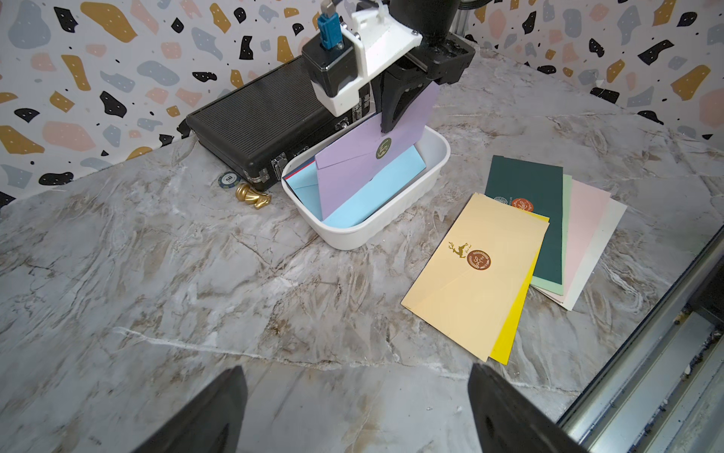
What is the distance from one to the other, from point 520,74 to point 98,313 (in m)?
0.908

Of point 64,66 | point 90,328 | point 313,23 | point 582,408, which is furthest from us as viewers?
point 313,23

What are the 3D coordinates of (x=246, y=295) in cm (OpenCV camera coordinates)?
(-14.5, 7.4, 33.4)

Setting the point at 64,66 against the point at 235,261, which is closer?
the point at 235,261

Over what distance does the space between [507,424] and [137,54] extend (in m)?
0.655

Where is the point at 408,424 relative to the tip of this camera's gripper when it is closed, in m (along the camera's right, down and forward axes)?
(0.052, 0.129, 0.162)

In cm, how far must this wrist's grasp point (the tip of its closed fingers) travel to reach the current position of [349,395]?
20.8

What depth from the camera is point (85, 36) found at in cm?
39.4

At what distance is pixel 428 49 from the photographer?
207 millimetres

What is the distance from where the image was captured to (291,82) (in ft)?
1.604

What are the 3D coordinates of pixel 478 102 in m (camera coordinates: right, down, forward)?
(0.266, -0.274, 0.556)

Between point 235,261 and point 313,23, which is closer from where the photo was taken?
point 235,261

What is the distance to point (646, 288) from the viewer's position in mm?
325

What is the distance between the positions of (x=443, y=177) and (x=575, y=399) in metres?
0.318

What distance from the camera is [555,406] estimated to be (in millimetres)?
262

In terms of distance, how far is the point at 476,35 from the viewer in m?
0.748

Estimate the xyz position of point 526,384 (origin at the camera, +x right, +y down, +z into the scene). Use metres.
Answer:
(0.182, 0.150, 0.273)

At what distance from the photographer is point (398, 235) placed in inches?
14.89

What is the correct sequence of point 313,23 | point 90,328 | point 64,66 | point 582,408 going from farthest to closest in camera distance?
point 313,23 > point 64,66 > point 90,328 > point 582,408

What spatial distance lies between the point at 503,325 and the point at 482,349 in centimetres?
4.0

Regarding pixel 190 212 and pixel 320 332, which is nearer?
pixel 320 332

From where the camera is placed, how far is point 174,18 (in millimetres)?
440

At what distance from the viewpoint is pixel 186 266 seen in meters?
0.358

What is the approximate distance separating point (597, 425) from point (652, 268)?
22.3 centimetres

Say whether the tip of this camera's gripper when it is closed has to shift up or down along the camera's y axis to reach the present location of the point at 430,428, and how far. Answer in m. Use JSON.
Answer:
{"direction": "down", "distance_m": 0.131}

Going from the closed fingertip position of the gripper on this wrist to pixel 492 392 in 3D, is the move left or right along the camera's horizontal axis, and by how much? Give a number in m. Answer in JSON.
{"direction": "right", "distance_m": 0.042}

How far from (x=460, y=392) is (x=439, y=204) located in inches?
9.66
